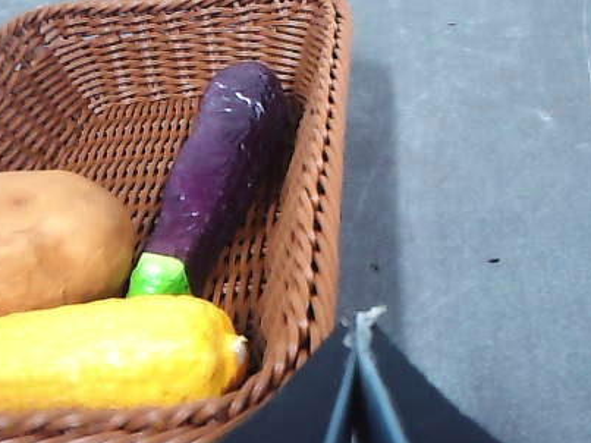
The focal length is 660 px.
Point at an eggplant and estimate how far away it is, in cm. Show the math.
Location: (230, 151)
Endpoints: (172, 169), (250, 203)
Size in the image = sqrt((250 - 172)**2 + (203 - 169)**2) = 85 px
Actual size ~ 3.7 cm
Depth = focal length * actual size / size in the image = 660 * 3.7 / 85 = 28.7 cm
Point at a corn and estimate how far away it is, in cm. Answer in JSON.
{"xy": [153, 349], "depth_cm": 20.0}
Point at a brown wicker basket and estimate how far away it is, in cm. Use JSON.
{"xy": [87, 87], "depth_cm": 38.9}
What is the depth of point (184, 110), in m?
0.38
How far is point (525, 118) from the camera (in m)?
0.37
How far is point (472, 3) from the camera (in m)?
0.49
